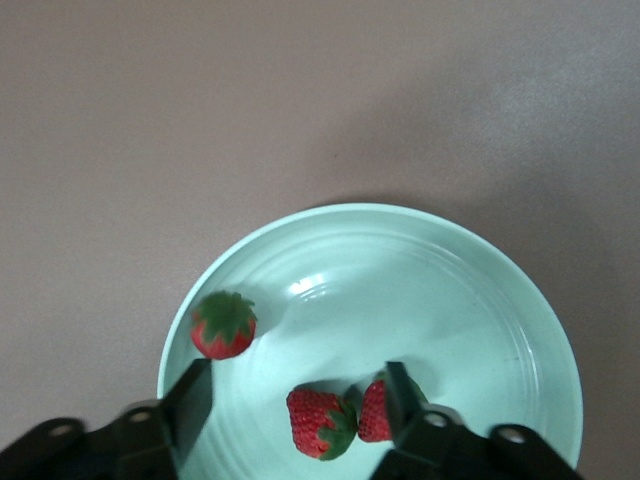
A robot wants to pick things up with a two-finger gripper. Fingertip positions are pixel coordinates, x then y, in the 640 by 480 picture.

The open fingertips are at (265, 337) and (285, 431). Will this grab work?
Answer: No

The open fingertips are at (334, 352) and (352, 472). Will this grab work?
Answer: Yes

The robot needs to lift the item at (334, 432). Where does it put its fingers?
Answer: [[328, 367], [344, 458]]

